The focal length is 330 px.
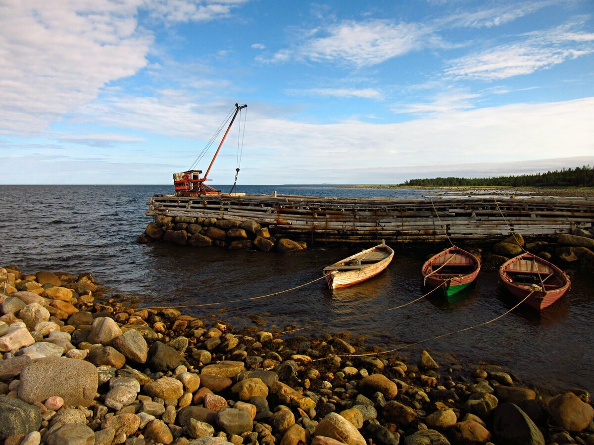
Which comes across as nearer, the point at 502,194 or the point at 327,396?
the point at 327,396

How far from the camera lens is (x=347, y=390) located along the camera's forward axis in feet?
25.0

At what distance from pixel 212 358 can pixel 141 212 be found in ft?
169

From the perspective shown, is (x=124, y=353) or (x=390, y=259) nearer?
(x=124, y=353)

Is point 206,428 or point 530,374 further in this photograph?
point 530,374

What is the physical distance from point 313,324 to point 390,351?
9.73 ft

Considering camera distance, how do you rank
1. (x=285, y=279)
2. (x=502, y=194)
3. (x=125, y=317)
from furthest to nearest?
1. (x=502, y=194)
2. (x=285, y=279)
3. (x=125, y=317)

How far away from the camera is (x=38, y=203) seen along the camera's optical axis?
67062 millimetres

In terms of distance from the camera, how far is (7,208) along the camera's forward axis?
5472 centimetres

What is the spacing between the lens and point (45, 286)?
13.9 metres

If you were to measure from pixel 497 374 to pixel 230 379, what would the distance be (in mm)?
6668

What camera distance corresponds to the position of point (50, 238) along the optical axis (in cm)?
2845

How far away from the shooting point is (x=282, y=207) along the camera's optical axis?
2533cm

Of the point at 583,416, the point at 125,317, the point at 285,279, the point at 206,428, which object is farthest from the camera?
the point at 285,279

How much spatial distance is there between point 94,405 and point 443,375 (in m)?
7.93

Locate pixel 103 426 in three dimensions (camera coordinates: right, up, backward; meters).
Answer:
(-3.11, -3.29, -5.35)

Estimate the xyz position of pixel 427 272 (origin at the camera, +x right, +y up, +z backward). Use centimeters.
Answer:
(639, -244, -1630)

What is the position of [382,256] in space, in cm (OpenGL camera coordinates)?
(490, -196, -1900)

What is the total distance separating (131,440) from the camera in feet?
16.8

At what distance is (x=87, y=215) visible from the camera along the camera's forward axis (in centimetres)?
4631

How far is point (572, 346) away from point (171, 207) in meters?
26.8

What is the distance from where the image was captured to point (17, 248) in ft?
79.6

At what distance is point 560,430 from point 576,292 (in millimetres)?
11338
